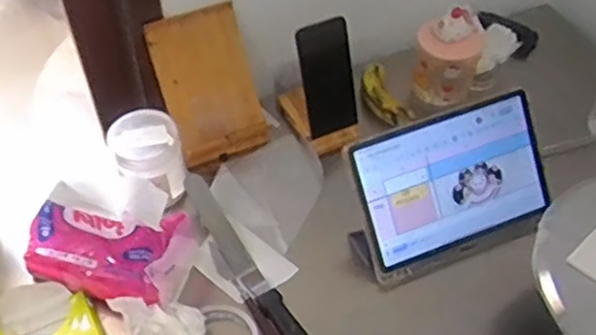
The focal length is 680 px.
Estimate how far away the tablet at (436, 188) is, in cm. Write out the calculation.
Edge pixels: (364, 217), (540, 158)
Actual span ≈ 23.4 cm
Span in the image = sqrt((540 - 364)^2 + (217 - 158)^2) = 186 px
Depth = focal length * actual span / span in the image = 680 * 23.4 / 186 = 85.5 cm
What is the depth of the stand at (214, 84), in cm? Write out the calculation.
Edge pixels: (185, 13), (229, 155)
Actual span ≈ 20.8 cm
Span in the image = sqrt((229 - 185)^2 + (155 - 13)^2) = 149 px
Depth = focal length * actual span / span in the image = 680 * 20.8 / 149 = 94.9 cm
